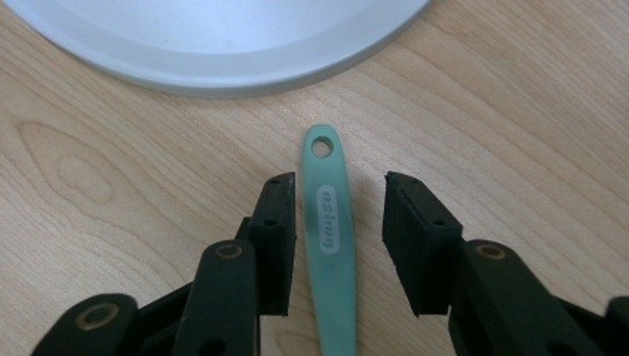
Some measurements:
Pixel (560,239) lies at roughly 5.0 inches from the camera.
The slim teal handle @ (331,245) has a depth from the camera of 4.7 inches.
The estimated depth of pixel (334,153) from the camera is 4.7 inches.
The distance from the camera to pixel (567,128) is 5.0 inches.
Looking through the camera, pixel (261,101) is about 4.9 inches away.
